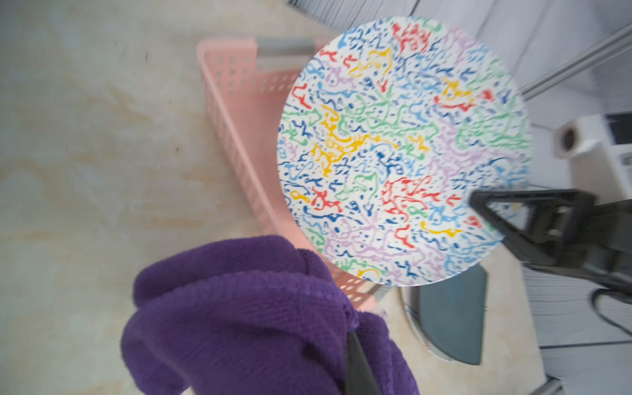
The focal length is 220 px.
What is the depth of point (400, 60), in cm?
21.1
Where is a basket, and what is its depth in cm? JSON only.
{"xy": [247, 91], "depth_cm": 28.0}
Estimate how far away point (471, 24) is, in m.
0.45
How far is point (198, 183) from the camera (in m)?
0.25
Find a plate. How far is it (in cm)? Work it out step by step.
Pixel: (405, 128)
Edge pixels: (289, 93), (481, 189)
Size in the image = sqrt((481 - 289)^2 + (189 - 93)^2) = 215 px
Actual size ≈ 20.2 cm
Distance from the camera = focal length * actual size / size in the image = 220 * 20.2 / 215 = 20.7 cm
